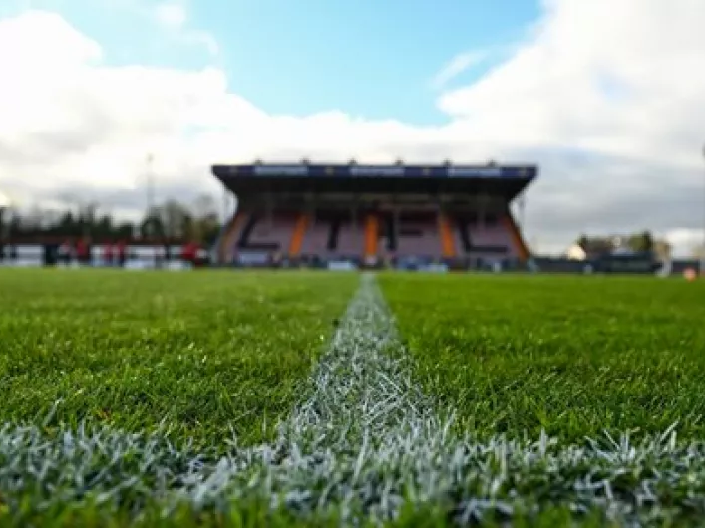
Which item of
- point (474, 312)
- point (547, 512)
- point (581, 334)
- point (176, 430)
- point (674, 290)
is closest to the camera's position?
point (547, 512)

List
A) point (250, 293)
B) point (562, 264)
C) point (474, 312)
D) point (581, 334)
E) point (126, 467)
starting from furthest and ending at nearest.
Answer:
point (562, 264) > point (250, 293) > point (474, 312) > point (581, 334) > point (126, 467)

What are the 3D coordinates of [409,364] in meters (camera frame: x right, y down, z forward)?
(0.21, 0.36, 1.96)

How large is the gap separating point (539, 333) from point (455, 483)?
2227 millimetres

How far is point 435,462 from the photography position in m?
0.93

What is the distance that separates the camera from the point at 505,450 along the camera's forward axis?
980 mm

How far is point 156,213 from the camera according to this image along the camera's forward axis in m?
62.4

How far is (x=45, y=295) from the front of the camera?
19.9 feet

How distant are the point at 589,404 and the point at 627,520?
2.06ft

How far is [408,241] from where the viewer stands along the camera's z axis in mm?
37869

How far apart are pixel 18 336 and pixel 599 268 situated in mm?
37326

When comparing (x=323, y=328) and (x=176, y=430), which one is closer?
(x=176, y=430)

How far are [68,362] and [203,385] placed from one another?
26.0 inches

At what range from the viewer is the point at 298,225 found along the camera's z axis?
38.4 m

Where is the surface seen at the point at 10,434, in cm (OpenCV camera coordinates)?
(-67, 33, 108)

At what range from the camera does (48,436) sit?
1.09 metres

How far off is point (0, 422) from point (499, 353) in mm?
1700

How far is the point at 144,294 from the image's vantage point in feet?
21.2

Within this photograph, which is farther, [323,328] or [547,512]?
[323,328]

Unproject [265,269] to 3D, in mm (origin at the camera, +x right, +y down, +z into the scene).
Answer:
(-4651, 294, 29307)

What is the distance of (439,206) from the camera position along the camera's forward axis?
38.7 m

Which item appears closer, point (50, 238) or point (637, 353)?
point (637, 353)

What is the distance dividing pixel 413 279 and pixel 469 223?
85.0 feet
